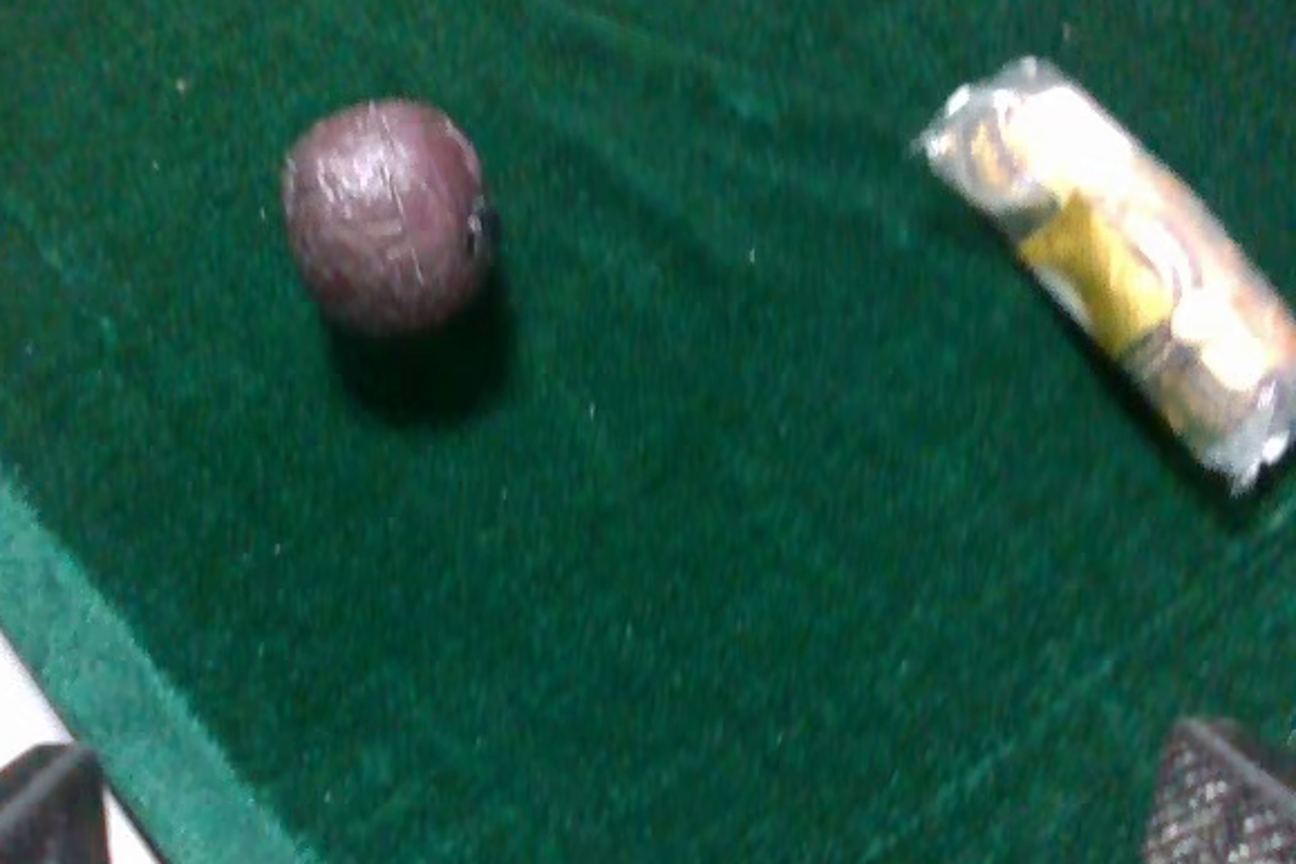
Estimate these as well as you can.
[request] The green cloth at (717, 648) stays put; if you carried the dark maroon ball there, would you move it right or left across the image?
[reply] right
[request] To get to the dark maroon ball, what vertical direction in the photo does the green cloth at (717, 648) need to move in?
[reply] up
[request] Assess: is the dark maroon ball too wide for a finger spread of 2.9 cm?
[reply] Yes.
